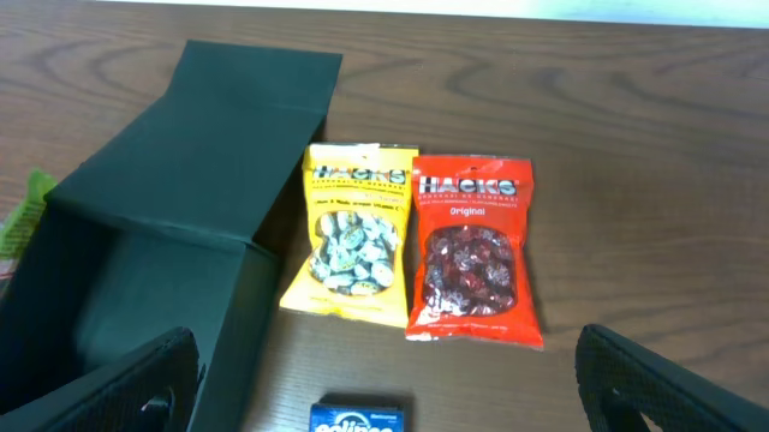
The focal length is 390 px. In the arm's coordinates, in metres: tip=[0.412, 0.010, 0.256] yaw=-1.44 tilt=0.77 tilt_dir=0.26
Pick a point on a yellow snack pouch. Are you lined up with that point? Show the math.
Yellow snack pouch: pixel (349, 283)
Where the gripper would land if lowered straight down: (416, 351)
Gap right in the image ≈ -0.056 m
Gap up in the image ≈ 0.056 m
Image right, in the arm's axes = (cos(yaw), sin(yaw)) = (cos(-1.44), sin(-1.44)) = (0.130, -0.991)
Image up, in the arm's axes = (-sin(yaw), cos(yaw)) = (0.991, 0.130)
Move = gap right · image right + gap up · image up = -0.056 · (0.130, -0.991) + 0.056 · (0.991, 0.130) = (0.048, 0.063) m
Goal = tip + move = (0.412, 0.010) + (0.048, 0.063) = (0.460, 0.073) m
Length of the move = √(0.048² + 0.063²) = 0.079 m
Lined up (within 0.02 m)? 0.079 ≥ 0.02, so no
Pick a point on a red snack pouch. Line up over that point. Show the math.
Red snack pouch: pixel (474, 190)
Where the gripper would land if lowered straight down: (416, 351)
Gap right in the image ≈ 0.056 m
Gap up in the image ≈ 0.140 m
Image right, in the arm's axes = (cos(yaw), sin(yaw)) = (cos(-1.44), sin(-1.44)) = (0.130, -0.991)
Image up, in the arm's axes = (-sin(yaw), cos(yaw)) = (0.991, 0.130)
Move = gap right · image right + gap up · image up = 0.056 · (0.130, -0.991) + 0.140 · (0.991, 0.130) = (0.146, -0.037) m
Goal = tip + move = (0.412, 0.010) + (0.146, -0.037) = (0.558, -0.027) m
Length of the move = √(0.146² + (-0.037)²) = 0.151 m
Already lined up (within 0.02 m)? 0.151 ≥ 0.02, so no
